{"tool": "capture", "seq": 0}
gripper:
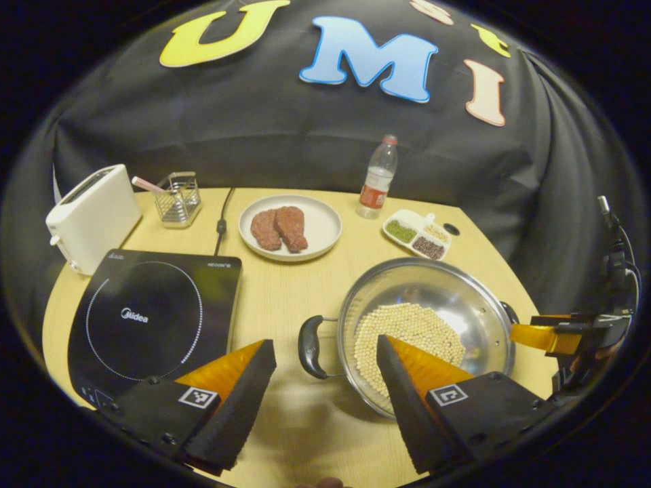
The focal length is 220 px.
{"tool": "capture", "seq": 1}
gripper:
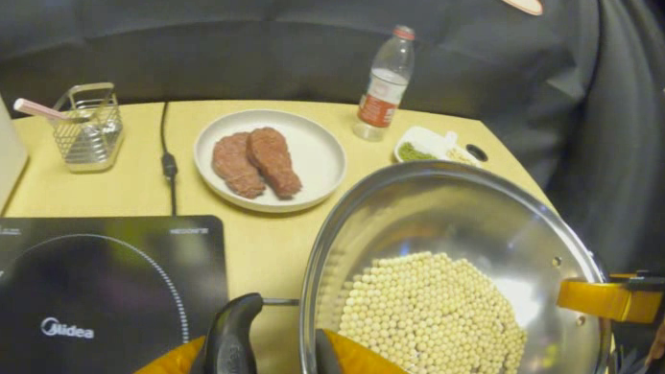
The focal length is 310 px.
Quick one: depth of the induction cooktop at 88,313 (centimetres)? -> 16.7
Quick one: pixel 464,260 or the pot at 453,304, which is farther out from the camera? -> pixel 464,260
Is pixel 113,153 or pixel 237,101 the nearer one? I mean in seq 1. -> pixel 113,153
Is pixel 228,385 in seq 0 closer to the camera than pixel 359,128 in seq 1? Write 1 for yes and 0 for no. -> 1
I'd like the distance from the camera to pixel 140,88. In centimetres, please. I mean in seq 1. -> 45.0
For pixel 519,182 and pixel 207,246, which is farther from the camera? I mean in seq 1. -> pixel 519,182
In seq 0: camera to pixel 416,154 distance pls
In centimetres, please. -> 54.3
